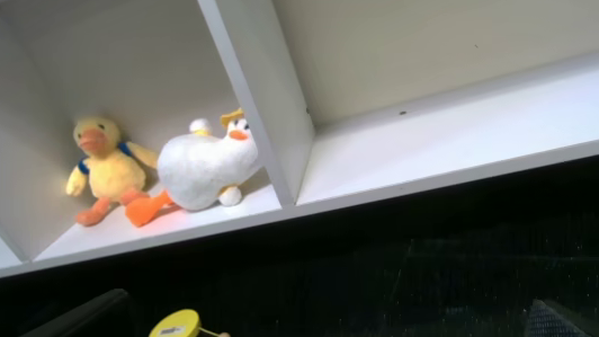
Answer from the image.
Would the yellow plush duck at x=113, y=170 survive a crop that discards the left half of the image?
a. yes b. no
b
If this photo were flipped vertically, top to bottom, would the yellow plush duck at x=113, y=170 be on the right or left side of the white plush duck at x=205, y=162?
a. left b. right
a
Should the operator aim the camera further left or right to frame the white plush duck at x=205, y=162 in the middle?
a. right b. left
b
